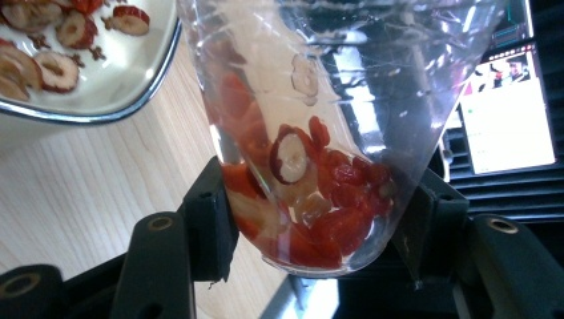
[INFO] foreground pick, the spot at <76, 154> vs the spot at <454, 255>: spot at <454, 255>
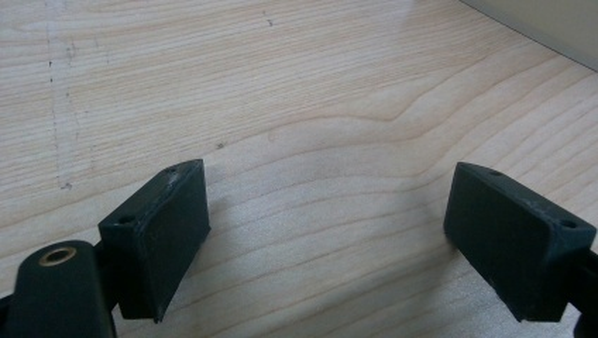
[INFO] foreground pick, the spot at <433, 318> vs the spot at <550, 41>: spot at <433, 318>
